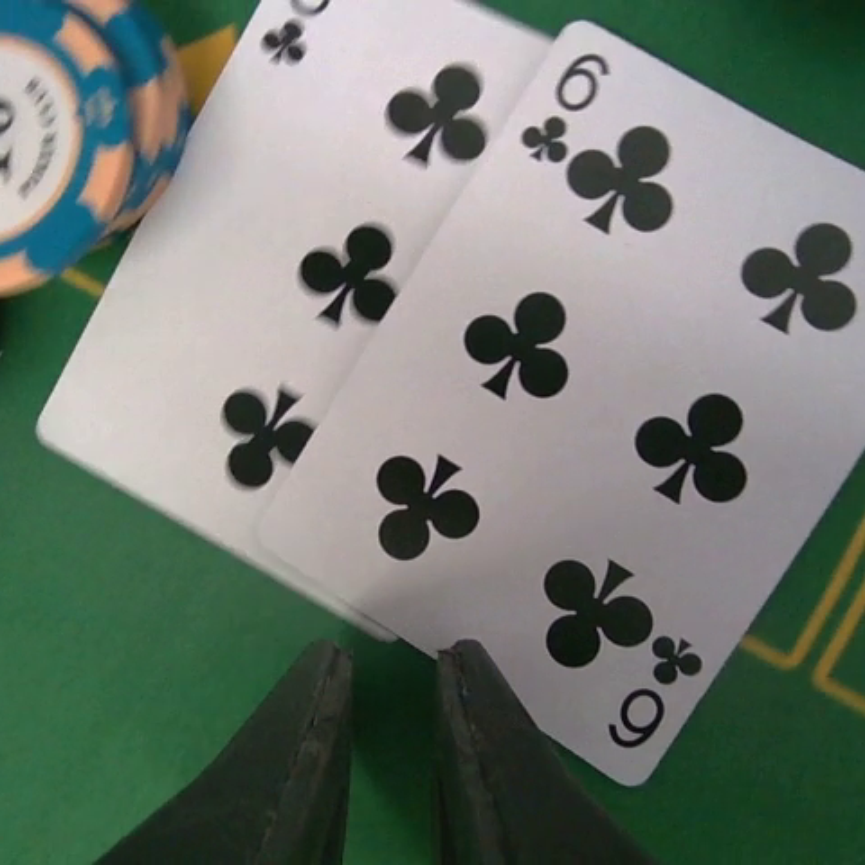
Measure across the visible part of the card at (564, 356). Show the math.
Actual size: about 6.2 cm
Edge pixels: (422, 264), (817, 519)
Size in the image = sqrt((817 - 422)^2 + (519 - 264)^2) = 470 px
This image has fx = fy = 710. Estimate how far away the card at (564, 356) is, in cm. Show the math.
Depth = focal length * actual size / size in the image = 710 * 6.2 / 470 = 9.4 cm
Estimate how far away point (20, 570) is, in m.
0.106
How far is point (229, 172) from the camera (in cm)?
10.3
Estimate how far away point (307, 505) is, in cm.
10.0
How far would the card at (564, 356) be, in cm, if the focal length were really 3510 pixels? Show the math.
Depth = focal length * actual size / size in the image = 3510 * 6.2 / 470 = 46.3 cm
